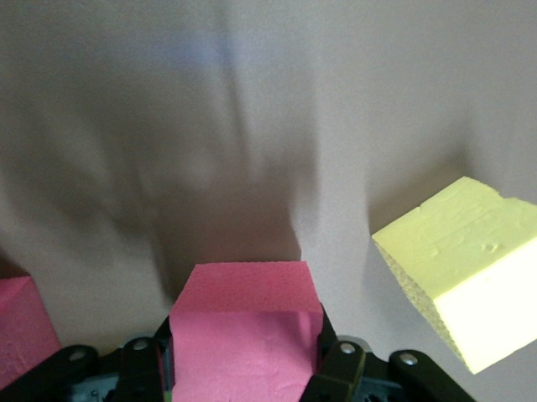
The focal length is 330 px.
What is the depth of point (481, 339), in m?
0.14
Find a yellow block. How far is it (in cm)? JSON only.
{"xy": [459, 253], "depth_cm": 14.3}
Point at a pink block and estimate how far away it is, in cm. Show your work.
Position in the image: (247, 318)
Opposite edges: (172, 334), (320, 331)
Span in the image = √((320 − 172)² + (334 − 331)²) = 148 px
Actual span ≈ 5.7 cm
Distance from the camera = focal length × actual span ÷ span in the image = 330 × 5.7 ÷ 148 = 12.7 cm
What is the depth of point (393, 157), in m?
0.17
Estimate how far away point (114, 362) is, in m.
0.11
